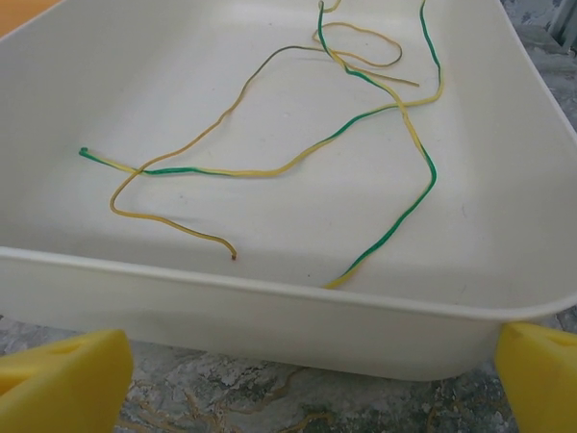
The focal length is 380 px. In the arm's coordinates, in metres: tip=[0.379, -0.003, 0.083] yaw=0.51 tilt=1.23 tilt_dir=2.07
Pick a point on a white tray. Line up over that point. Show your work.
White tray: pixel (131, 66)
Where the gripper would land: (308, 422)
Offset right in the image ≈ -0.122 m
Offset up in the image ≈ 0.209 m
Image right, in the arm's axes = (cos(yaw), sin(yaw)) = (cos(0.51), sin(0.51)) = (0.873, 0.488)
Image up, in the arm's axes = (-sin(yaw), cos(yaw)) = (-0.488, 0.873)
Move = offset right · image right + offset up · image up = -0.122 · (0.873, 0.488) + 0.209 · (-0.488, 0.873) = (-0.208, 0.123) m
New position = tip + move = (0.379, -0.003) + (-0.208, 0.123) = (0.171, 0.120) m
Distance to move = √((-0.208)² + 0.123²) = 0.242 m
Lined up before moving (within 0.02 m)? 0.242 ≥ 0.02, so no
